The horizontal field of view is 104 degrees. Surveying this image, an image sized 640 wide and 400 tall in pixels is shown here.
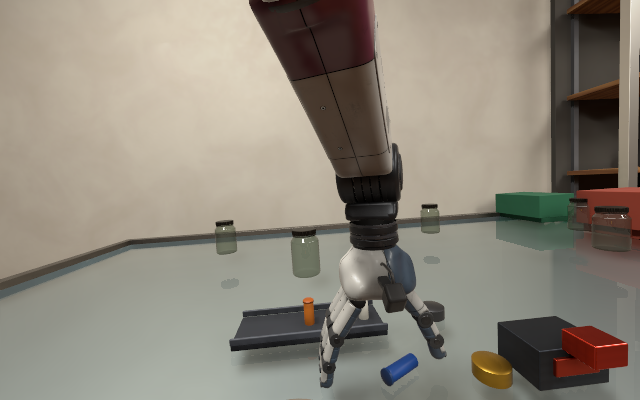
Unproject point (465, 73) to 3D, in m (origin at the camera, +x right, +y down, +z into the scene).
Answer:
(0.876, -0.762, 1.521)

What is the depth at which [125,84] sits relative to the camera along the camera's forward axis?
1.387 metres

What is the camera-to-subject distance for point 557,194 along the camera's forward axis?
1.226 metres

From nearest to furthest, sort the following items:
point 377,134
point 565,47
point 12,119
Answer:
point 377,134 < point 12,119 < point 565,47

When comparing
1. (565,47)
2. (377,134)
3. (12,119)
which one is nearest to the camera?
(377,134)

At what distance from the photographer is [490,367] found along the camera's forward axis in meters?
0.314

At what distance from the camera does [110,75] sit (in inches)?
54.27

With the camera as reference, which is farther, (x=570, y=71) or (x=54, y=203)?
(x=570, y=71)

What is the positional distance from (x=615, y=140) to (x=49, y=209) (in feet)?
11.101

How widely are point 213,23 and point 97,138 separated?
35.54 inches

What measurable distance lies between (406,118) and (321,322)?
4.495ft

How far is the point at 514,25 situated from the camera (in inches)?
60.03

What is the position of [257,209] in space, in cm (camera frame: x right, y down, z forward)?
(-36.6, 5.6, 147.9)

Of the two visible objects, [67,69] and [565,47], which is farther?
[565,47]

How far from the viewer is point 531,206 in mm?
1263

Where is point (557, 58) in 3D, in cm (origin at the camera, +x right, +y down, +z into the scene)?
(143.5, -85.5, 152.6)

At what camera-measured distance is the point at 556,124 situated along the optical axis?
1550 millimetres

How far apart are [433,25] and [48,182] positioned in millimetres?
2357

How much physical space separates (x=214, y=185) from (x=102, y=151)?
0.628 meters

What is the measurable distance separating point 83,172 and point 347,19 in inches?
72.21

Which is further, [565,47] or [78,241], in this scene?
[565,47]

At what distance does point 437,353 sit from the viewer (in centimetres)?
32.6

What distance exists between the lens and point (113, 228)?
1427mm
